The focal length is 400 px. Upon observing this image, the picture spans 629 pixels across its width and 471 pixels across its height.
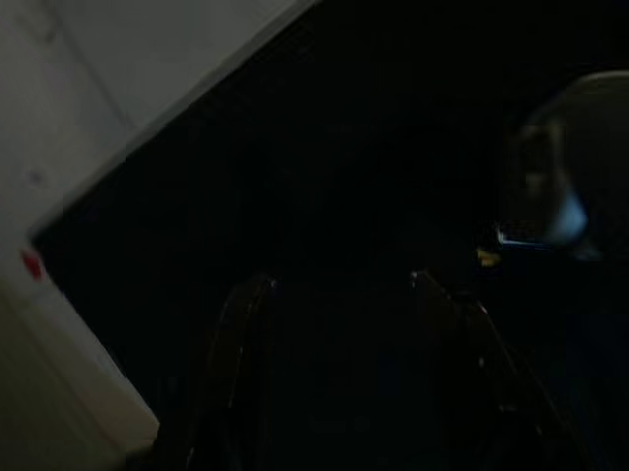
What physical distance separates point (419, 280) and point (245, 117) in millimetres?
526

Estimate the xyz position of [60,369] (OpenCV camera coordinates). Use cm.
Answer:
(-52.5, 27.6, 81.4)

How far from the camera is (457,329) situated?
8.2 centimetres

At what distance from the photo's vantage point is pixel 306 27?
1.762 feet

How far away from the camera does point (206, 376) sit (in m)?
0.07

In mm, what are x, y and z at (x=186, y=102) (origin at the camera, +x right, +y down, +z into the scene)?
(-197, -199, 599)

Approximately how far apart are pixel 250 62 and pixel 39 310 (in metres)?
0.64

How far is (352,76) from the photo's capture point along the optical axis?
1.759ft

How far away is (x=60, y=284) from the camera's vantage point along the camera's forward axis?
0.74m

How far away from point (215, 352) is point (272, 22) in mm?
570

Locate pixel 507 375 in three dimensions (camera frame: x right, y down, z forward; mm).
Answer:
(33, 25, 70)

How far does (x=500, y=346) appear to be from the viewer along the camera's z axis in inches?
2.92

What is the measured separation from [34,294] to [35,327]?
0.07 metres

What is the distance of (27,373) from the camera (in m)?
0.84

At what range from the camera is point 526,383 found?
0.07m

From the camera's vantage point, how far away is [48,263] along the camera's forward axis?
733 millimetres

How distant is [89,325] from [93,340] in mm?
35

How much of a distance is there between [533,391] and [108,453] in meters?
1.01
